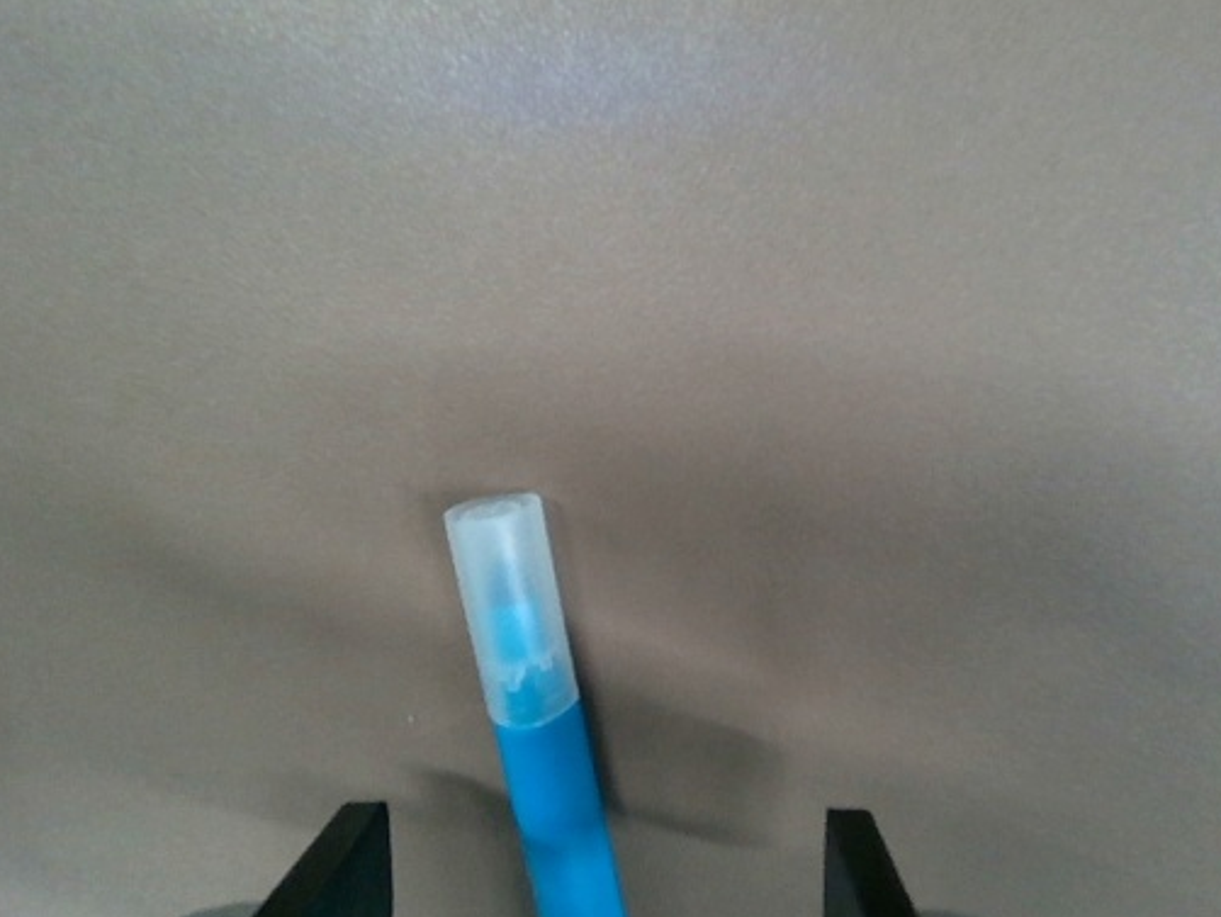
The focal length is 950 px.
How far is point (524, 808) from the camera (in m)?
0.157
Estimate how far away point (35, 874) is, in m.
0.174
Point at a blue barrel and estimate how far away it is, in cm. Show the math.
Location: (560, 842)
Endpoints: (539, 910), (619, 892)
Apparent size = sqrt((619 - 539)**2 + (910 - 892)**2) = 82 px
Physical size ~ 1.4 cm
Distance from the camera = focal length * physical size / apparent size = 950 * 1.4 / 82 = 16.2 cm
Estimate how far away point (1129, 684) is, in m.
0.160
